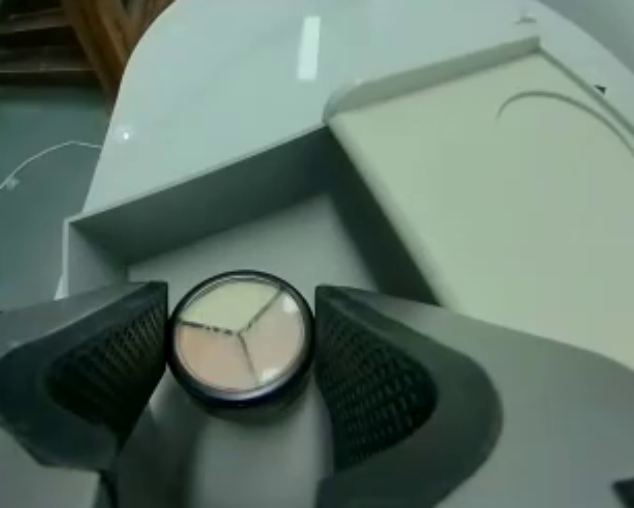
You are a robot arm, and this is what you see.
Operator: Given the spot at pixel x=322, y=330 and the spot at pixel x=54, y=231, return the one farther from the camera.
[A] the spot at pixel x=54, y=231
[B] the spot at pixel x=322, y=330
Robot: A
Operator: Of the round compact near x=239, y=341 and the spot at pixel x=5, y=220, which has the smaller depth?
[A] the spot at pixel x=5, y=220
[B] the round compact near x=239, y=341
Robot: B
Operator: The box near x=195, y=210 is it farther from camera than the spot at pixel x=440, y=11?
[A] Yes
[B] No
Robot: B
